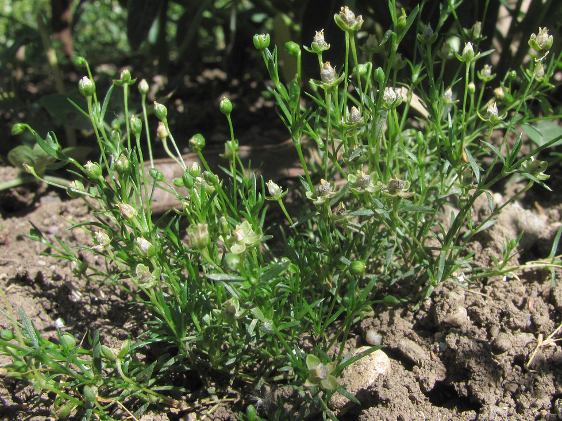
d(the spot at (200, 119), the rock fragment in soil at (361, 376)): 13.2 cm.
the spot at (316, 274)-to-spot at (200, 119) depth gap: 10.4 cm.
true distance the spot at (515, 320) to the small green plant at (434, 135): 4.2 cm.
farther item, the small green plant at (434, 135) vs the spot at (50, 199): The spot at (50, 199).
